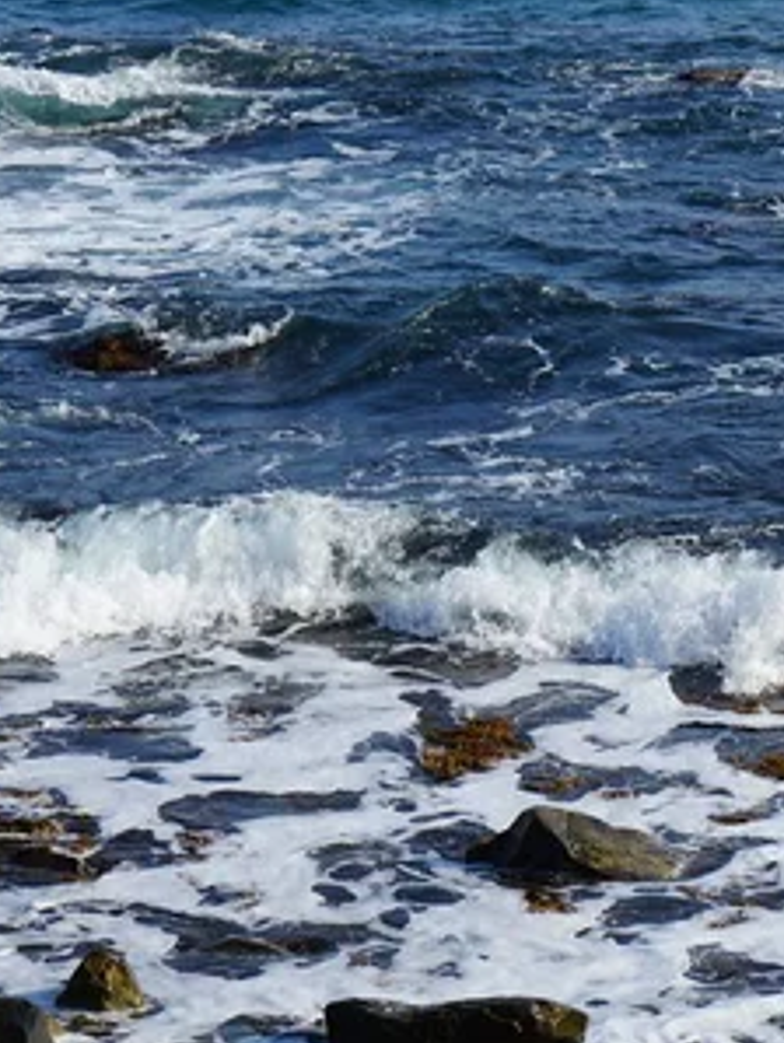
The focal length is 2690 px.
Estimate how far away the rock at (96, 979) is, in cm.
1170.3
